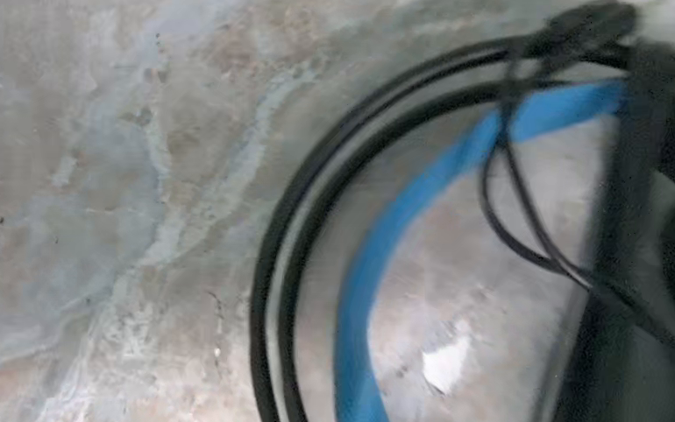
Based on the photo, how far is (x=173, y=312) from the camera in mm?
209

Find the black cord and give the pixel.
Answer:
(530, 245)

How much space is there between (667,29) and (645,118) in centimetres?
8.7

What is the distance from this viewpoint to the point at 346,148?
218 millimetres

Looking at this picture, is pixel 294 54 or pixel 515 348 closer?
pixel 515 348

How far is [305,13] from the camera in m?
0.234

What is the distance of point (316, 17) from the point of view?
0.768 feet

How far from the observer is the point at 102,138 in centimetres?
22.4

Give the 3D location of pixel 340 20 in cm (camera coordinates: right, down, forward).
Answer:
(0.3, -6.1, 23.4)

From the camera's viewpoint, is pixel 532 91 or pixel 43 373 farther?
pixel 43 373

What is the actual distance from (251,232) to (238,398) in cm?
5.4

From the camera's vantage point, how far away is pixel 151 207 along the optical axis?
21.8cm

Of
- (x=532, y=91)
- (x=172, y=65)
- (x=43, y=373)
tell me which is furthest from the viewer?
(x=172, y=65)

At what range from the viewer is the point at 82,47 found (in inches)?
9.13

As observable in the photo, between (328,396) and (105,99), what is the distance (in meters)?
0.123

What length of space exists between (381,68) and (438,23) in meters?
0.027

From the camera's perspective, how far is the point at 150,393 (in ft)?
0.664

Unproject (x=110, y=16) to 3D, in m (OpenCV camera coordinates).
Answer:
(-0.076, -0.059, 0.235)
